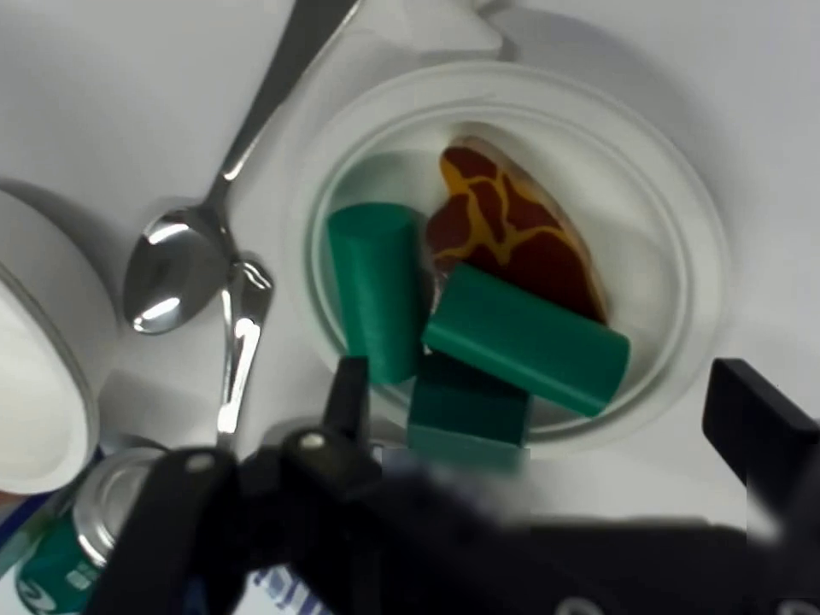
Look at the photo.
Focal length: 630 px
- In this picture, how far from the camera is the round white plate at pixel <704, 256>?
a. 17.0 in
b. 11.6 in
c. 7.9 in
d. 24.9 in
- c
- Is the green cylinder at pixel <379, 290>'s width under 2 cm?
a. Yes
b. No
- b
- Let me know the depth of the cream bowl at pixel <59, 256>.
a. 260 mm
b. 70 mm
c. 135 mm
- a
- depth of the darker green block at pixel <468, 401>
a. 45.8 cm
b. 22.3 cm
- b
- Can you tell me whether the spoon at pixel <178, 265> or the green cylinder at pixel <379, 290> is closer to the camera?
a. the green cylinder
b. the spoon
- a
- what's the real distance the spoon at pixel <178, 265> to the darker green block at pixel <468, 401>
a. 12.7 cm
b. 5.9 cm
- a
